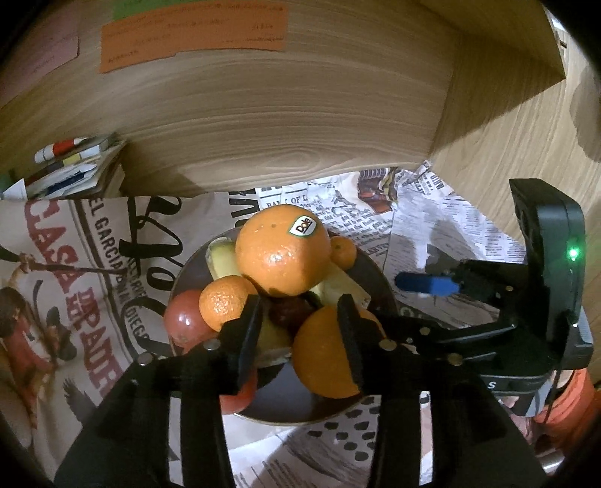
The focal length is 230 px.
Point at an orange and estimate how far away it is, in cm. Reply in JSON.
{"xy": [282, 246], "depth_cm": 13.7}
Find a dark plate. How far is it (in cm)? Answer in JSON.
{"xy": [282, 402], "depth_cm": 12.8}
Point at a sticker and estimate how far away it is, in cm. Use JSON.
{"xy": [303, 226], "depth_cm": 14.2}
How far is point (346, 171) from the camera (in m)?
0.351
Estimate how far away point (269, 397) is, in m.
0.131
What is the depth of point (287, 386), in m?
0.141
